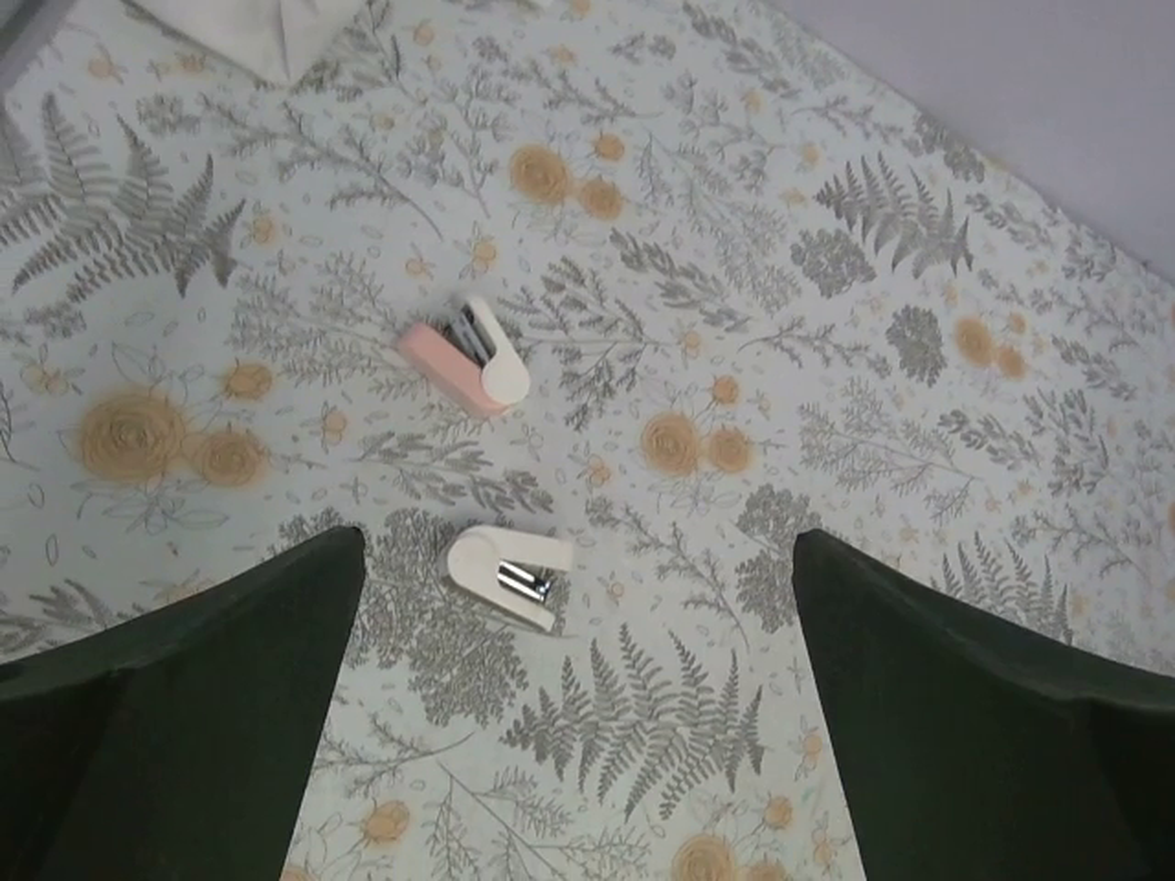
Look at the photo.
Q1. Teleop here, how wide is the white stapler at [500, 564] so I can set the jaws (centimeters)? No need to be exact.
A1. 4

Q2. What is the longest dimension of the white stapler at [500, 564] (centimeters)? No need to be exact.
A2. 6

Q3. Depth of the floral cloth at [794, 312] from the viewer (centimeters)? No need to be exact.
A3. 49

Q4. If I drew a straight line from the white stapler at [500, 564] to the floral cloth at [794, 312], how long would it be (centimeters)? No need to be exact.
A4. 27

